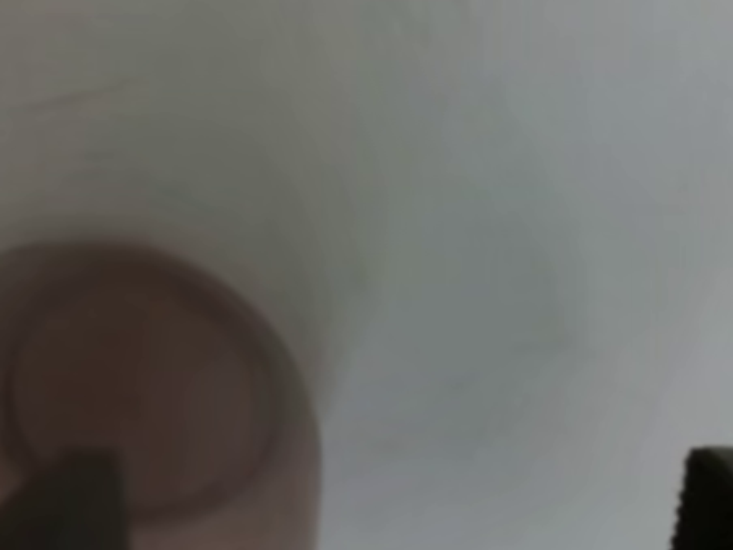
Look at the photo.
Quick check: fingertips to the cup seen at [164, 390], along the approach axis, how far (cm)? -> about 3.6 cm
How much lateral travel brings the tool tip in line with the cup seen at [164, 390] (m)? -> 0.036 m to the left
